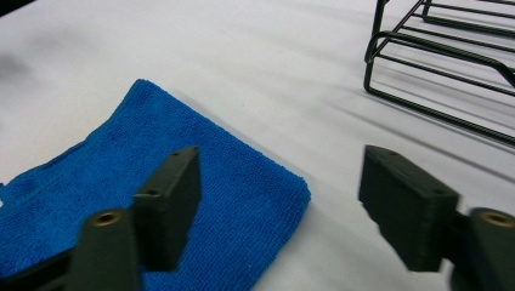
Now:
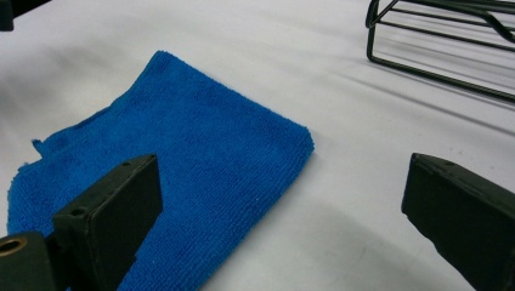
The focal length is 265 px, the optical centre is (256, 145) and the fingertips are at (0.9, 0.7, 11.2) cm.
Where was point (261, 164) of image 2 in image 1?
[253, 220]
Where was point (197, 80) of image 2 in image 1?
[181, 115]
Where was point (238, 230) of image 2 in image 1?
out of view
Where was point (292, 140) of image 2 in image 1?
[286, 193]
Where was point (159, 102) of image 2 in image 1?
[140, 138]
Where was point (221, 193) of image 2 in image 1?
[209, 257]
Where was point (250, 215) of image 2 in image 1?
[242, 285]
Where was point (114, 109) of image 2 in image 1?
[89, 145]
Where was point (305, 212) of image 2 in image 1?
[303, 275]
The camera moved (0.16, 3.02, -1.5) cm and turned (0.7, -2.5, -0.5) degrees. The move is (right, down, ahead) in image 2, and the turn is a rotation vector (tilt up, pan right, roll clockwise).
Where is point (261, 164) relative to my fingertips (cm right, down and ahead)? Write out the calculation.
In image 1: (253, 220)
Lens distortion: small
Without the rotation = (253, 220) rotated by (-0.7, 2.5, 0.5) degrees = (264, 224)
Shift in y = 224 - 164 = 60 px
Pixels from centre = 224 - 145 = 79 px
Depth = (focal length * move down - pixels from centre * move ahead) / shift = (265 * 3.02 - 79 * (-1.5)) / 60 = (800.3 - (-118.5)) / 60 = 918.8 / 60 = 15.3 cm
Right of the camera = (x - centre x) * depth / focal length = (261 - 256) * 15.3 / 265 = 0.3 cm
Down from the camera = (y - centre y) * depth / focal length = (164 - 145) * 15.3 / 265 = 1.1 cm
Offset = (right, down, depth) - fingertips = (0.3, 1.1, 15.3) - (0.9, 0.7, 11.2) = (-0.6, 0.4, 4.1) cm
Between the fingers? no
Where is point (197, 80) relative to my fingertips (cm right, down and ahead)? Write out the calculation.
In image 1: (181, 115)
Lens distortion: small
Without the rotation = (181, 115) rotated by (-0.7, 2.5, 0.5) degrees = (194, 118)
Shift in y = 118 - 80 = 38 px
Pixels from centre = 118 - 145 = -27 px
Depth = (focal length * move down - pixels from centre * move ahead) / shift = (265 * 3.02 - (-27) * (-1.5)) / 38 = (800.3 - 40.5) / 38 = 759.8 / 38 = 20.0 cm
Right of the camera = (x - centre x) * depth / focal length = (197 - 256) * 20.0 / 265 = -4.5 cm
Down from the camera = (y - centre y) * depth / focal length = (80 - 145) * 20.0 / 265 = -4.9 cm
Offset = (right, down, depth) - fingertips = (-4.5, -4.9, 20.0) - (0.9, 0.7, 11.2) = (-5.4, -5.6, 8.8) cm
Between the fingers? no
